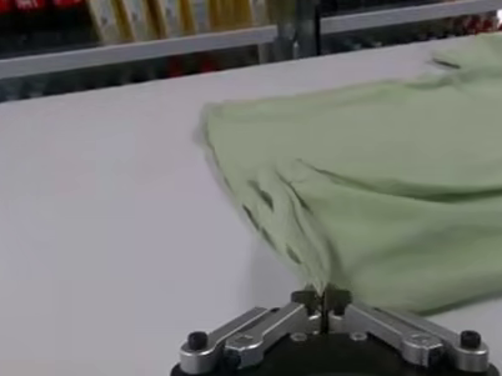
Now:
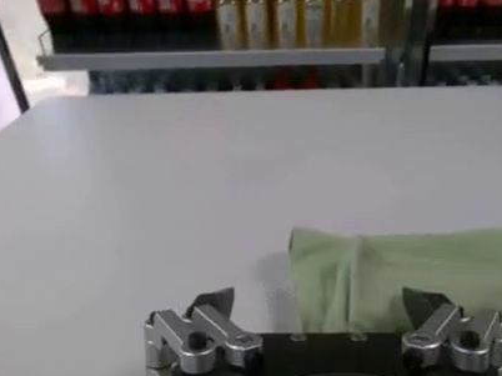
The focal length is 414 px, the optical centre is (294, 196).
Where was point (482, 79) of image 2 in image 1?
[374, 46]
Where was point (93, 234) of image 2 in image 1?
out of view
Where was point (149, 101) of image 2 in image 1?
[20, 110]
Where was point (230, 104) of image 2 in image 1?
[118, 100]
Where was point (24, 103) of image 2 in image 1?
out of view
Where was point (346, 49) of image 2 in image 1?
[237, 30]
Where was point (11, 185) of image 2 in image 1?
out of view
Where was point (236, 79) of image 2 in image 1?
[126, 76]
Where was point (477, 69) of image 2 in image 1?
[368, 37]
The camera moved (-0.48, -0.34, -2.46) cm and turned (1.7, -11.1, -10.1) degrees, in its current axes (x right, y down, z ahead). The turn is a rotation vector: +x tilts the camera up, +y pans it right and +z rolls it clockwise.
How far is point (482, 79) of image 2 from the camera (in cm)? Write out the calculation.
Match in image 1: (374, 46)
Lens distortion: small
Without the rotation = (374, 46) rotated by (-1.7, 11.1, 10.1) degrees = (486, 75)
Disparity in x = 486 − 482 = 4 px, too small to triangulate
Depth ≈ 127.8 cm
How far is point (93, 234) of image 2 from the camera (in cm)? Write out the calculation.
Match in image 1: out of view, so can't triangulate
Depth ≈ 32.1 cm
